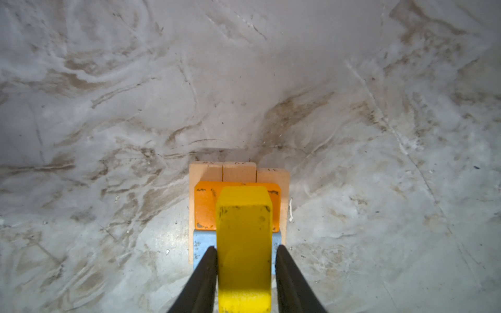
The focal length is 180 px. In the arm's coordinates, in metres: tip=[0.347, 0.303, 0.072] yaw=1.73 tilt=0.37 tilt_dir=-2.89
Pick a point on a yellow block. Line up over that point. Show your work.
Yellow block: at (244, 230)
Where the gripper would land: (244, 257)
Error right in the image ≈ 0.001 m
Error up in the image ≈ 0.017 m
Image right, in the arm's axes = (cos(yaw), sin(yaw)) = (cos(1.73), sin(1.73)) = (-0.159, 0.987)
Image up, in the arm's axes = (-sin(yaw), cos(yaw)) = (-0.987, -0.159)
Move = error right * image right + error up * image up = 0.001 * (-0.159, 0.987) + 0.017 * (-0.987, -0.159) = (-0.017, -0.002) m
Goal = tip + move = (0.347, 0.303) + (-0.017, -0.002) = (0.330, 0.301) m
Length of the move = sqrt((-0.017)^2 + (-0.002)^2) = 0.017 m
Lined up before the move (within 0.02 m)? 0.017 < 0.02, so yes
